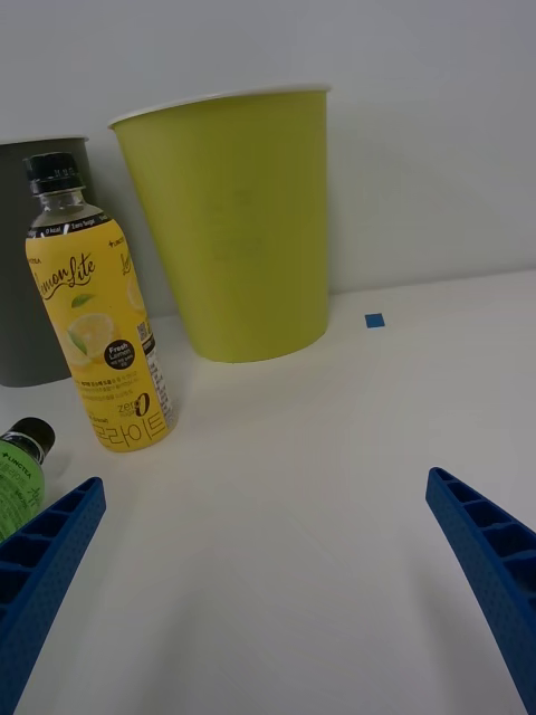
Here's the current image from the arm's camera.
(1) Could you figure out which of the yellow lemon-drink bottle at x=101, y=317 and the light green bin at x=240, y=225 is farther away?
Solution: My answer is the light green bin.
